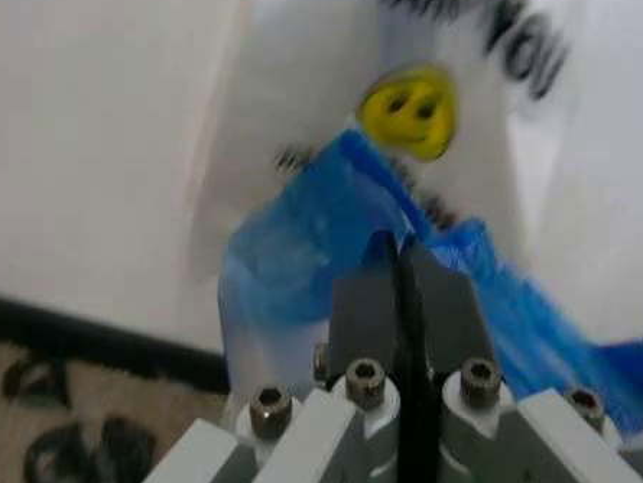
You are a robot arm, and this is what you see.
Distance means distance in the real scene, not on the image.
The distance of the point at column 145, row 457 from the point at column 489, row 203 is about 41 centimetres.
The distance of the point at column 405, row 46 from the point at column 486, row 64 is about 7 centimetres.
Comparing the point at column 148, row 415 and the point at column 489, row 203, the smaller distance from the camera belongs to the point at column 489, row 203.
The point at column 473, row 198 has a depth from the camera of 42 centimetres.
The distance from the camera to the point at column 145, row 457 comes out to 51 centimetres.
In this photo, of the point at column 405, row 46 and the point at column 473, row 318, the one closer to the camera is the point at column 473, row 318.
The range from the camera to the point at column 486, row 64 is 38 centimetres.
